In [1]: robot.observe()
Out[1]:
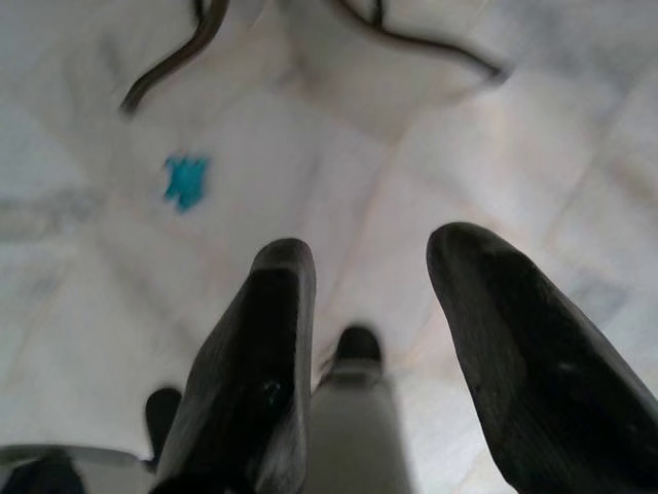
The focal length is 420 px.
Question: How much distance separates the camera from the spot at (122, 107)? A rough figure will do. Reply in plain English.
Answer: Close to 746 millimetres.

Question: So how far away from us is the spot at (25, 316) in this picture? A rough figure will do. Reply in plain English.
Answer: 684 millimetres, roughly.

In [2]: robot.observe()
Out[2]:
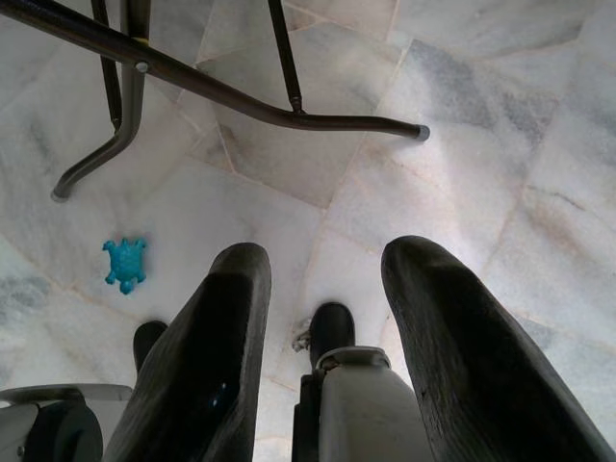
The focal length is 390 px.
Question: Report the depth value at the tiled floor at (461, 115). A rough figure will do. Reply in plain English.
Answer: It's roughly 660 millimetres from the lens.

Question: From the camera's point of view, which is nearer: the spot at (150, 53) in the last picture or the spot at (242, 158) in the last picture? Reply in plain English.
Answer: Closer: the spot at (150, 53) in the last picture

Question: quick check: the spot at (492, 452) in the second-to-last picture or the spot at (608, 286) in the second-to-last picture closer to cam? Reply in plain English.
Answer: Pretty sure it's the spot at (492, 452) in the second-to-last picture.

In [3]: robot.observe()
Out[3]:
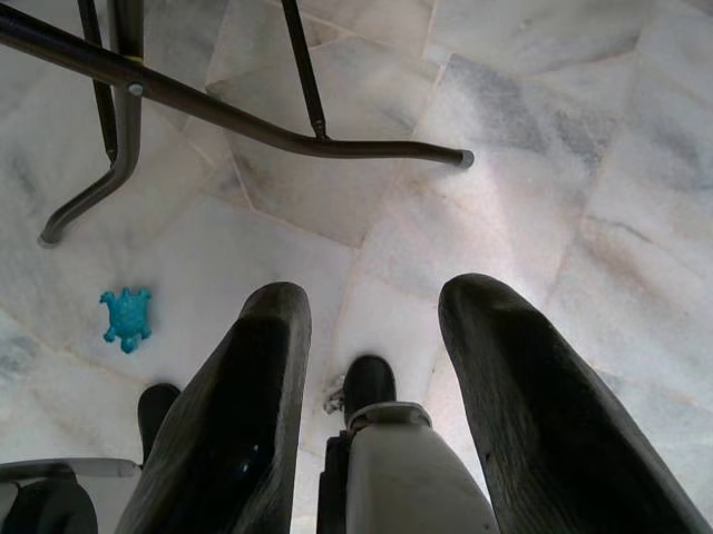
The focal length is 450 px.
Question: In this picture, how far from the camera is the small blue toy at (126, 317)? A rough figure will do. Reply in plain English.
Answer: I'd estimate 647 millimetres.

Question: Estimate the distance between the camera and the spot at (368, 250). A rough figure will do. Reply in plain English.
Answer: It's about 659 millimetres away.

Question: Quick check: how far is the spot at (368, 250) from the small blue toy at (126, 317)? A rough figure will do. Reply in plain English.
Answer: It's about 359 millimetres.

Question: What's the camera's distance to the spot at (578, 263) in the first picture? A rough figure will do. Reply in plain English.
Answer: That's 640 millimetres.

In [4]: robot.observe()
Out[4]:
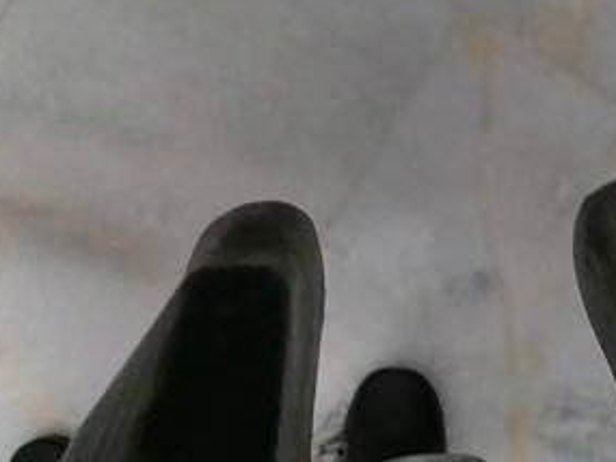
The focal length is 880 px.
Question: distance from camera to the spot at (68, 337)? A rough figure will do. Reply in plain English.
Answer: I'd say 694 millimetres.

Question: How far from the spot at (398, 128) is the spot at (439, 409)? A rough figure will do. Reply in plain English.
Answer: 218 millimetres or so.

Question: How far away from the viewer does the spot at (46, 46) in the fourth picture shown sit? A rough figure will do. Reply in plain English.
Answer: I'd say 714 millimetres.

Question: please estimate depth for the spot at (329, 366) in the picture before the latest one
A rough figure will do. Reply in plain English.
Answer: The depth is 644 millimetres.

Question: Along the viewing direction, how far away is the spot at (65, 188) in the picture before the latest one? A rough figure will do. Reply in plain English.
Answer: Close to 680 millimetres.

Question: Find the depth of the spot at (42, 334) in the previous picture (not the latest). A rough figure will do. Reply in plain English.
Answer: Estimated at 661 millimetres.

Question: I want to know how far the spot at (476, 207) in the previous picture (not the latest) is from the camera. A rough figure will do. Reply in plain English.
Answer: Maybe 664 millimetres.

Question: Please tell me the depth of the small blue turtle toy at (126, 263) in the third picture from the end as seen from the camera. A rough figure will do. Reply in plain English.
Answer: Maybe 651 millimetres.

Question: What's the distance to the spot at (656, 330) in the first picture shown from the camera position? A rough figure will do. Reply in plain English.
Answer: Around 623 millimetres.

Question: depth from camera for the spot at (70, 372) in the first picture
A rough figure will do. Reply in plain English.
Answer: Estimated at 667 millimetres.

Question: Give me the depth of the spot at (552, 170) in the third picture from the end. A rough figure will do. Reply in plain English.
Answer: The depth is 649 millimetres.

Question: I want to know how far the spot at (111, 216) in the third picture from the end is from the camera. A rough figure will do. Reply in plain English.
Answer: Around 671 millimetres.

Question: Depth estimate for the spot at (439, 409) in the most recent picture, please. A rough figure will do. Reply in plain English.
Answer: Roughly 667 millimetres from the viewpoint.

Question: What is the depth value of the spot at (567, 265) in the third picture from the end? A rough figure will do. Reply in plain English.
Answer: About 638 millimetres from the camera.

